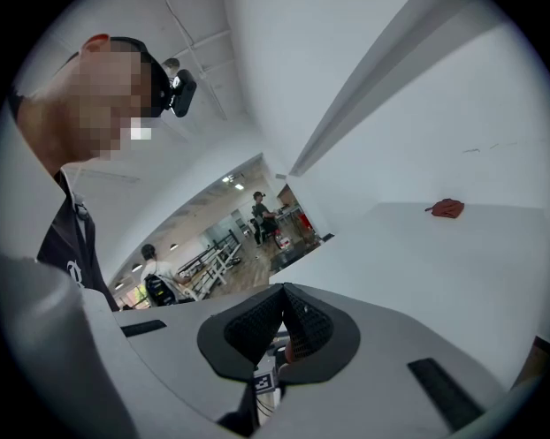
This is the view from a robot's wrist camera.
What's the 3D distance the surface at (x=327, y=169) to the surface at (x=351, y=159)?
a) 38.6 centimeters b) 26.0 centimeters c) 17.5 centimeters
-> a
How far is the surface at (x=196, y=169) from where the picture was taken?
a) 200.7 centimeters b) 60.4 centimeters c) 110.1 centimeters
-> a
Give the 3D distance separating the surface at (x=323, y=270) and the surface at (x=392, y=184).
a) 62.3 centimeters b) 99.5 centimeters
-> a
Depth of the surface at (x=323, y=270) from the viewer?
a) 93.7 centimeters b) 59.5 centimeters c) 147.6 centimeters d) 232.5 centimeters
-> b
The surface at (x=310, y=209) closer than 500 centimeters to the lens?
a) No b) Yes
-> b
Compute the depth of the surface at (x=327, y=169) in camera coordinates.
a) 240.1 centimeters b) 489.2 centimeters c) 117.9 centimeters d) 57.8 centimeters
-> c
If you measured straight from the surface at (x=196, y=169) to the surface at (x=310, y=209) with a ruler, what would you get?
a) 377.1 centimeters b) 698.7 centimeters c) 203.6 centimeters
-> c
